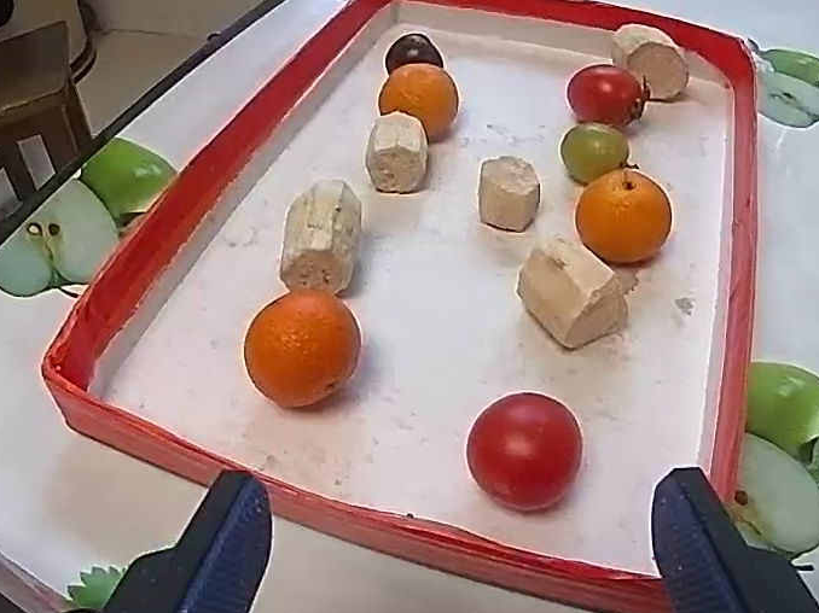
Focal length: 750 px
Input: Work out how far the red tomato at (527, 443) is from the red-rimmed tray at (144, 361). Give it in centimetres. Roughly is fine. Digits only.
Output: 14
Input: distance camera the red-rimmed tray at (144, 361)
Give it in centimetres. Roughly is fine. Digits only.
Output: 24
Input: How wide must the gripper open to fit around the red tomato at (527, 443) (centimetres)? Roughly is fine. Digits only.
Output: 3
